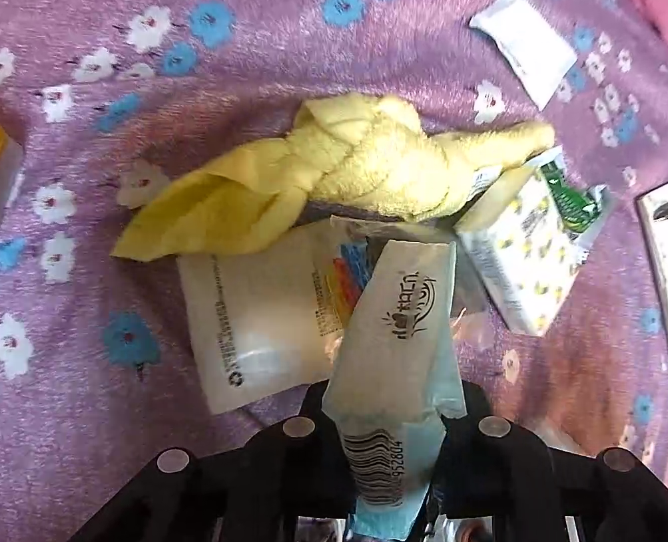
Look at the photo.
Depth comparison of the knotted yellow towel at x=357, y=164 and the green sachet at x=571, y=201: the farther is the green sachet.
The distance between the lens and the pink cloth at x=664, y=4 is 28.4 centimeters.
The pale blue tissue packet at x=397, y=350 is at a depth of 7.0 centimeters.
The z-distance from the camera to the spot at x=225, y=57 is 16.8 centimeters.
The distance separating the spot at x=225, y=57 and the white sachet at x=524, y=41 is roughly 19.4 centimeters.
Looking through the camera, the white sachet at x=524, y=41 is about 22.2 centimeters away.
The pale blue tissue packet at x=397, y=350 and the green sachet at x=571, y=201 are 17.6 centimeters apart.
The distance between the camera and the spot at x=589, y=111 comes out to 24.6 centimeters.
